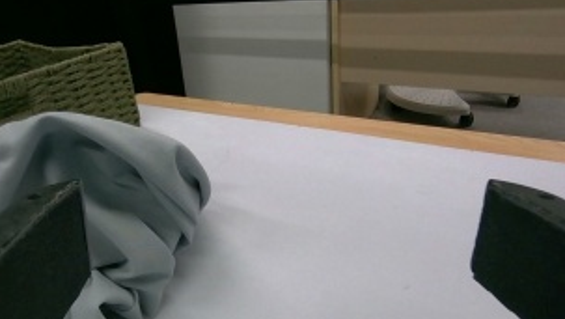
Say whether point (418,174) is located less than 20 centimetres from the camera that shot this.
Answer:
no
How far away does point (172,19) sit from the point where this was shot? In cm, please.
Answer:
The camera is 156.4 centimetres from point (172,19).
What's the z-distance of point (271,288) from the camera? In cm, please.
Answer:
Looks like 28.4 centimetres.
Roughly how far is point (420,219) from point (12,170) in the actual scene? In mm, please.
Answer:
Best guess: 299 millimetres.
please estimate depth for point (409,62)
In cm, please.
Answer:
Estimated at 148.5 centimetres.
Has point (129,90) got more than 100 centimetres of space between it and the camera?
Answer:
no
